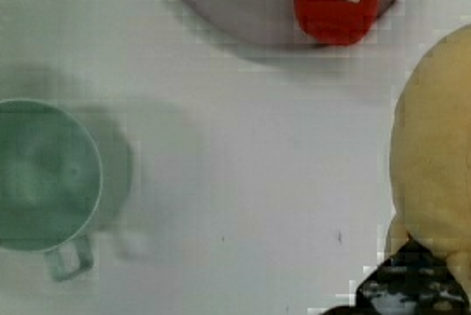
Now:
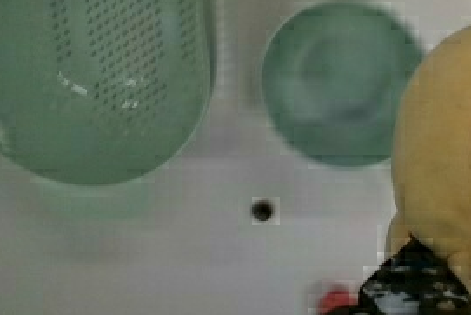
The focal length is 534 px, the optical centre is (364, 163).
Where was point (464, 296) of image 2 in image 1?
on the gripper
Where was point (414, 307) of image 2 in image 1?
on the gripper
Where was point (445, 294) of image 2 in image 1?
on the gripper
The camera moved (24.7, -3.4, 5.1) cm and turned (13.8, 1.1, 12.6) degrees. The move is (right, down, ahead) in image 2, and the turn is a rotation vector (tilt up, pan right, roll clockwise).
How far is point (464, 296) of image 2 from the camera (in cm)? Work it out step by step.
In image 1: it moves with the camera, so can't triangulate
Depth by eye ≈ 11.9 cm
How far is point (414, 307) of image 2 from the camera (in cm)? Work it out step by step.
In image 1: it moves with the camera, so can't triangulate
Depth by eye ≈ 11.4 cm
